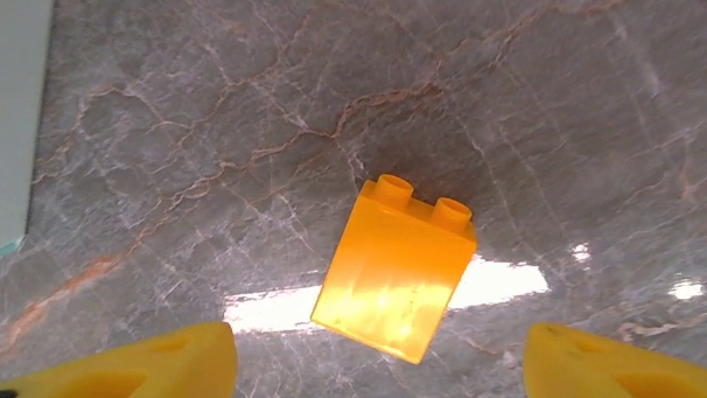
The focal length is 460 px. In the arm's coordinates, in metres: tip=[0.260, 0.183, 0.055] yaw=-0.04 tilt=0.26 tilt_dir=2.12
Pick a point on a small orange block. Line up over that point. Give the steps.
Small orange block: at (397, 269)
Where the gripper would land: (392, 291)
Gap right in the picture ≈ 0.001 m
Gap up in the picture ≈ 0.005 m
Picture right, in the arm's axes = (cos(yaw), sin(yaw)) = (cos(-0.04), sin(-0.04)) = (0.999, -0.040)
Picture up, in the arm's axes = (-sin(yaw), cos(yaw)) = (0.040, 0.999)
Move = gap right × picture right + gap up × picture up = 0.001 × (0.999, -0.040) + 0.005 × (0.040, 0.999) = (0.001, 0.005) m
Target = tip + move = (0.260, 0.183) + (0.001, 0.005) = (0.261, 0.188) m
Length of the move = √(0.001² + 0.005²) = 0.005 m
Lined up before the move (within 0.02 m)? 0.005 < 0.02, so yes
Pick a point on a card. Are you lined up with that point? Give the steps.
Card: at (29, 48)
Where the gripper would land: (392, 291)
Gap right in the picture ≈ -0.103 m
Gap up in the picture ≈ 0.060 m
Picture right, in the arm's axes = (cos(yaw), sin(yaw)) = (cos(-0.04), sin(-0.04)) = (0.999, -0.040)
Picture up, in the arm's axes = (-sin(yaw), cos(yaw)) = (0.040, 0.999)
Move = gap right × picture right + gap up × picture up = -0.103 × (0.999, -0.040) + 0.060 × (0.040, 0.999) = (-0.100, 0.064) m
Target = tip + move = (0.260, 0.183) + (-0.100, 0.064) = (0.160, 0.247) m
Length of the move = √((-0.100)² + 0.064²) = 0.119 m
Lined up (within 0.02 m)? 0.119 ≥ 0.02, so no
